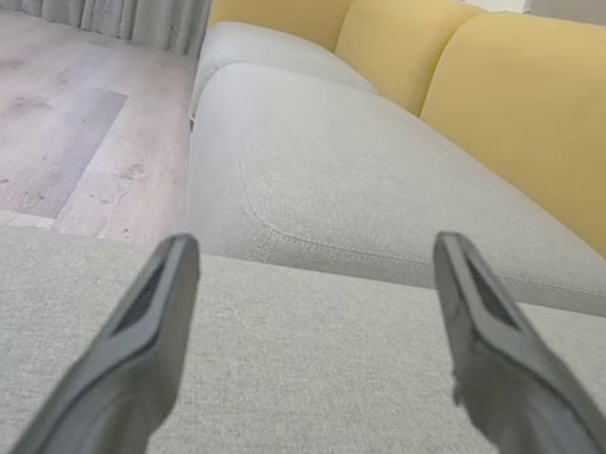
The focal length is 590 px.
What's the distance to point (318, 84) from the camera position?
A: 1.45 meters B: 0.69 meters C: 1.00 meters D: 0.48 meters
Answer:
A
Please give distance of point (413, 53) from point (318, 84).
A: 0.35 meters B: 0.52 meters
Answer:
B
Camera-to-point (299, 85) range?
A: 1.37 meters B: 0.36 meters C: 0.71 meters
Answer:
A
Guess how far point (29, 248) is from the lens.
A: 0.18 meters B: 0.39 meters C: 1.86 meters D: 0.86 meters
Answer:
B
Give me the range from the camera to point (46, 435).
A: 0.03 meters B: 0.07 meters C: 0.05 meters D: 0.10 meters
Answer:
B
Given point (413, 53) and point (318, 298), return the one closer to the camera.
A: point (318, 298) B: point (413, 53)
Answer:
A
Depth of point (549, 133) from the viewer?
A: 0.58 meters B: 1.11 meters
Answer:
B
